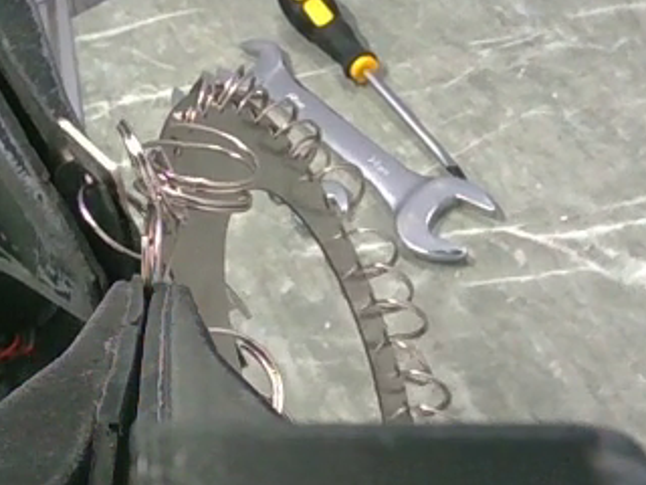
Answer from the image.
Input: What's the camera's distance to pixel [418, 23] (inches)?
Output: 21.6 in, roughly.
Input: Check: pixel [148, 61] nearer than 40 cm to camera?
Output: no
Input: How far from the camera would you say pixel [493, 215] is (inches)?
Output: 18.0 in from the camera.
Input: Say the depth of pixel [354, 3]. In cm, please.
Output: I'd say 57.6 cm.
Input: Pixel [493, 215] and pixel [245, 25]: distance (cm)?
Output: ~24.0 cm
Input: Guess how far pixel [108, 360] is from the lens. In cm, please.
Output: Depth: 10.3 cm.
